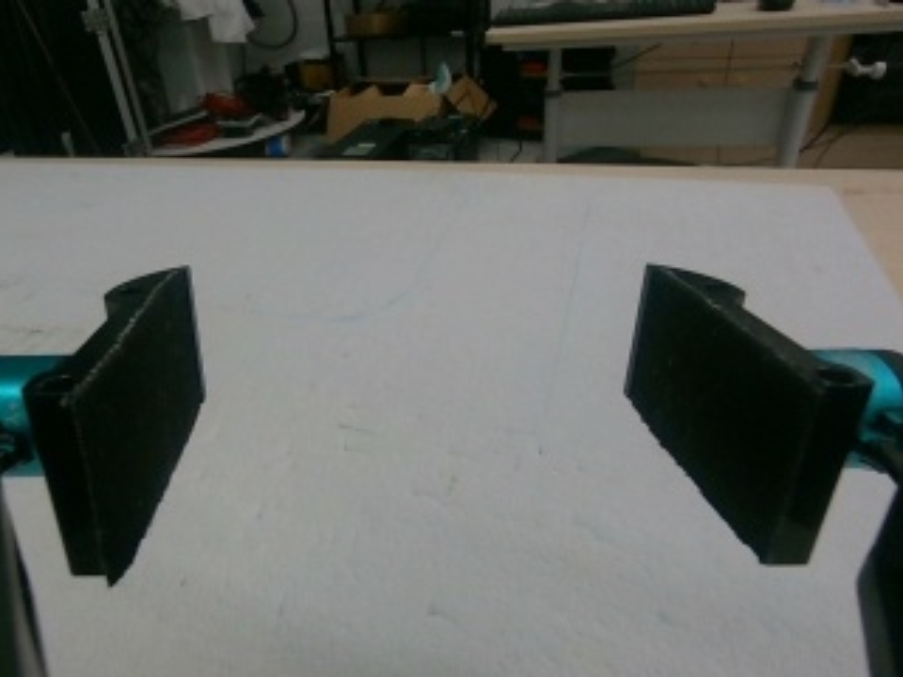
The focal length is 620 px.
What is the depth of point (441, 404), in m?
0.214
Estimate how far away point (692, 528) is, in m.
0.161
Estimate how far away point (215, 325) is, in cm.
27.7
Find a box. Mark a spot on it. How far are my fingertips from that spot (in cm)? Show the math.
Where the fingertips would meet: pixel (414, 373), depth ≈ 11.2 cm
Box: pixel (365, 102), depth ≈ 244.0 cm
Ahead = object depth - fingertip depth = 244.0 - 11.2 = 232.8 cm
Right of the fingertips ≈ -1.1 cm
Down from the fingertips ≈ -94.1 cm
Distance = sqrt(ahead^2 + right^2 + down^2) = sqrt(232.8^2 + (-1.1)^2 + (-94.1)^2) = 251.1 cm
